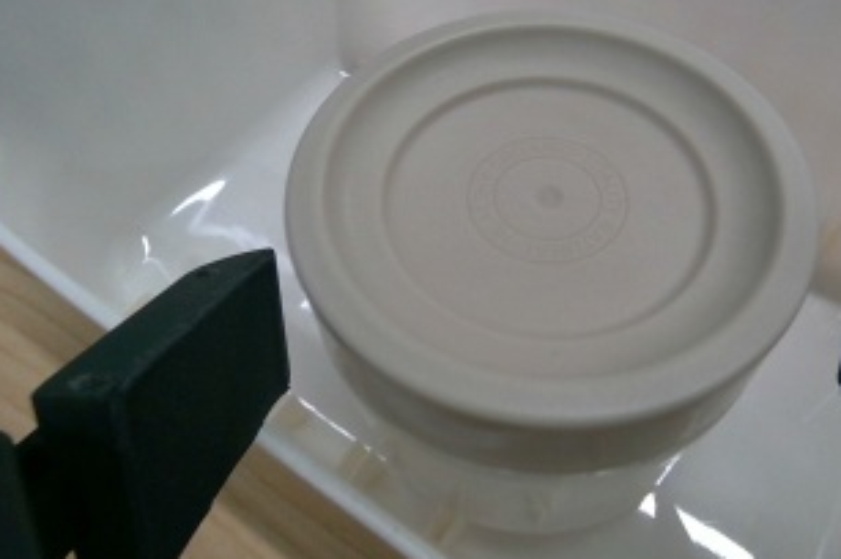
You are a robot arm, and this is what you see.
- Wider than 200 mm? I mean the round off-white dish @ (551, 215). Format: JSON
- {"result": false}
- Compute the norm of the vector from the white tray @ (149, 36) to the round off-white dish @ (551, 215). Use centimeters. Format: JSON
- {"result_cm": 13.8}
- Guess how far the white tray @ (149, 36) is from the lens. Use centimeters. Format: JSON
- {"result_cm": 16.4}
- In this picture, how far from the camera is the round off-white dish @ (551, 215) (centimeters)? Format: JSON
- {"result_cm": 9.2}
